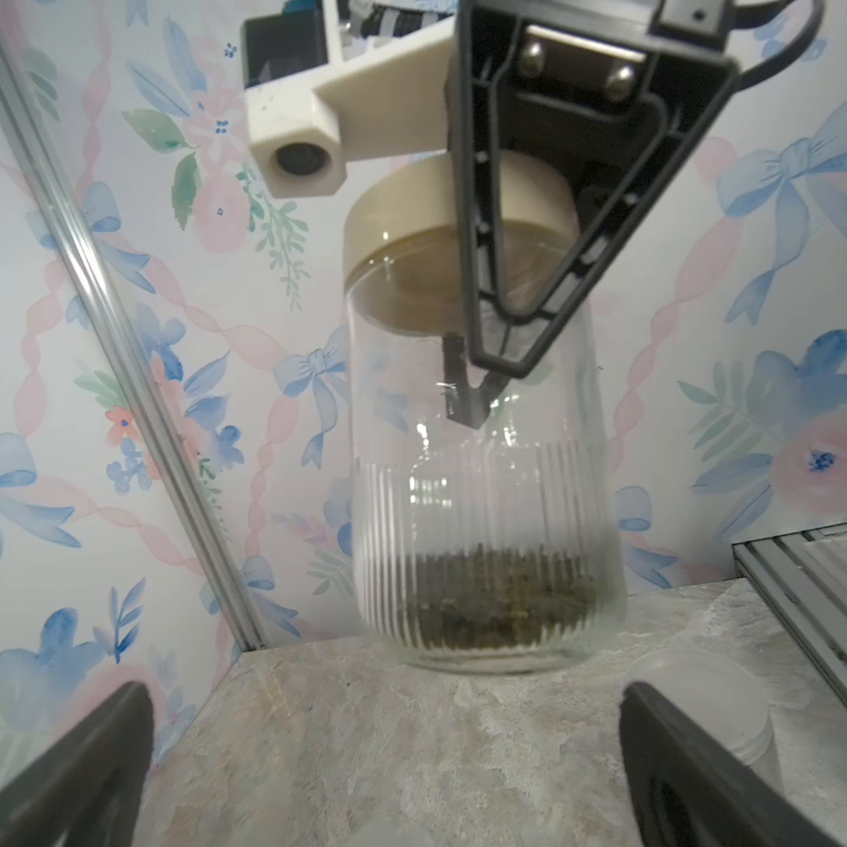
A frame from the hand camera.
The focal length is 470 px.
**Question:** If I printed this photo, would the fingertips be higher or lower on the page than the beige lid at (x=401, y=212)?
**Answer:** lower

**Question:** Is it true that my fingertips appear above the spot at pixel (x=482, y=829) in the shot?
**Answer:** yes

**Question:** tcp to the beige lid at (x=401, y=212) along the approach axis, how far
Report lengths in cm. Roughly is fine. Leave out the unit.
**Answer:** 9

